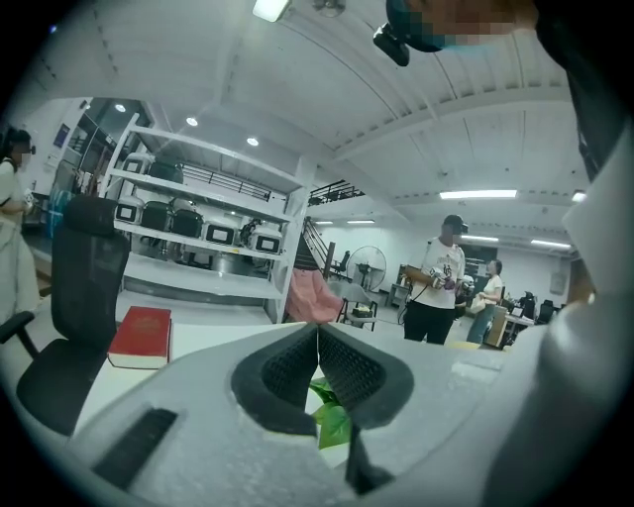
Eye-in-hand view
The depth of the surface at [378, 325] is 2.74 m.
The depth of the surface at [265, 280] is 1.98 m.
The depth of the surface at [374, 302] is 2.05 m.
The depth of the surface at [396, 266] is 4.42 m.
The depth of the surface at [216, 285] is 1.30 m.
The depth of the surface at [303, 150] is 2.09 m.
